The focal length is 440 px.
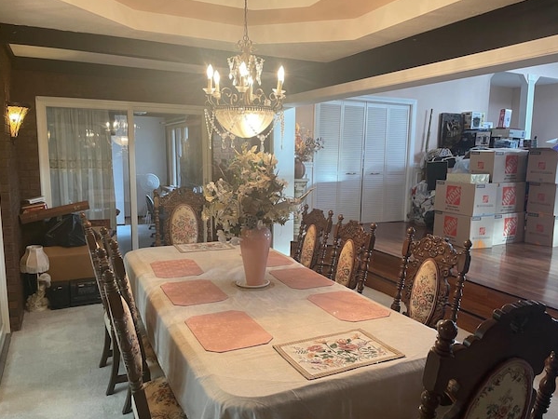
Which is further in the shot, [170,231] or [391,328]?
[170,231]

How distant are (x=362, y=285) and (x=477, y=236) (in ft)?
10.6

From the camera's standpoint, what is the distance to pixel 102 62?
15.7ft

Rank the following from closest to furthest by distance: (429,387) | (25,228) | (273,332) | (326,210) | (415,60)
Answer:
(429,387) → (273,332) → (415,60) → (25,228) → (326,210)

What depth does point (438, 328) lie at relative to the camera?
967 mm

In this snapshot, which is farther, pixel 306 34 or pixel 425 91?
pixel 425 91

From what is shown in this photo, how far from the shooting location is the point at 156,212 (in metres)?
3.84

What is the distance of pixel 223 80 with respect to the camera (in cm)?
537

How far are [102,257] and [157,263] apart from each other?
38.7 inches

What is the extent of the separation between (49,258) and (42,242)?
404 millimetres

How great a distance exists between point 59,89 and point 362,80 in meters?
3.30

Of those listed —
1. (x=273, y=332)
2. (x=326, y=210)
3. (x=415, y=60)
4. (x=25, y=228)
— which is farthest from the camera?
(x=326, y=210)

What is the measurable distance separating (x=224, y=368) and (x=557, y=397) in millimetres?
2427

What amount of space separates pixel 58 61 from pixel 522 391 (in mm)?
5052

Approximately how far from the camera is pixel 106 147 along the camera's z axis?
5259mm

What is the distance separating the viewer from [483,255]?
5.03 m

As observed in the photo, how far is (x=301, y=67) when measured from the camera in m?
4.60

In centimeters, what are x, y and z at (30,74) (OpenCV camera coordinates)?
(-264, -144, 472)

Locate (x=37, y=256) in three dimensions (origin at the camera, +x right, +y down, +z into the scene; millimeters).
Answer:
(-2166, 423, 3985)

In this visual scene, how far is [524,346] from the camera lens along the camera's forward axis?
1070 millimetres

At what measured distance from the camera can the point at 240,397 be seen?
138 centimetres

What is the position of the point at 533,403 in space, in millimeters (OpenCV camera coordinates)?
(725, 554, 1240)

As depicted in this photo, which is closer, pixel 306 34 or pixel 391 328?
pixel 391 328
